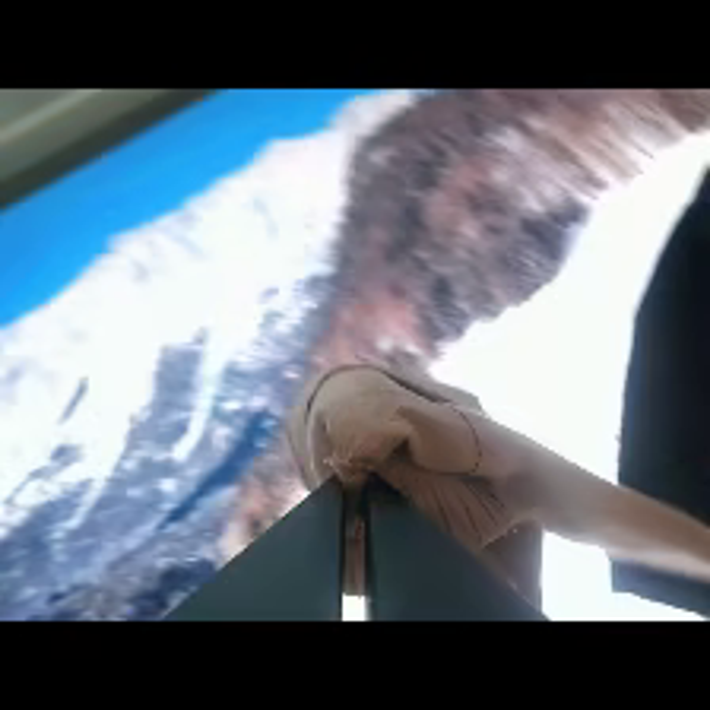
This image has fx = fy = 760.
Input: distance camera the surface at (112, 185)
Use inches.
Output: Around 31.7 in
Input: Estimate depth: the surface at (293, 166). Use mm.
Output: Around 772 mm
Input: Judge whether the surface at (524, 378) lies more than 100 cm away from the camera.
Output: No
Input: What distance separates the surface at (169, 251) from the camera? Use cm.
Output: Around 75.2 cm
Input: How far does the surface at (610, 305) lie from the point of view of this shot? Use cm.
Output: Around 64.2 cm
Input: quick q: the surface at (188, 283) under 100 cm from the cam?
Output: Yes
